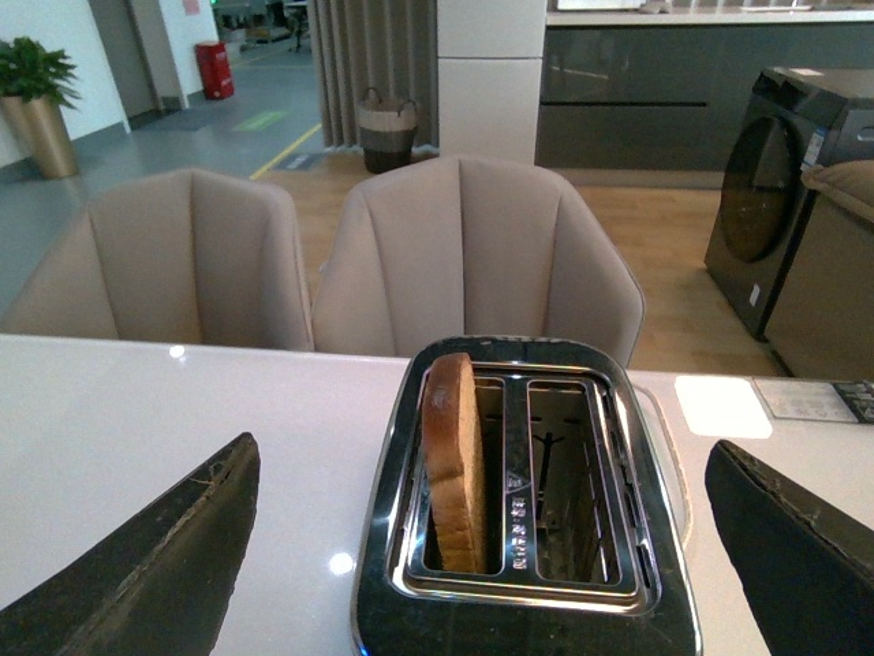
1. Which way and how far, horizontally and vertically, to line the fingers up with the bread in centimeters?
Jog 0.2 centimeters left and 10.9 centimeters down.
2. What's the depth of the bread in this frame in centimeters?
Roughly 25.3 centimeters from the viewpoint.
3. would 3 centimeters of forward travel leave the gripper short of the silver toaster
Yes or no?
Yes.
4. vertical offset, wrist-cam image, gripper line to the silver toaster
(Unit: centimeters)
Approximately 14.3 centimeters down.
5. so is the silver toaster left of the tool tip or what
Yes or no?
No.
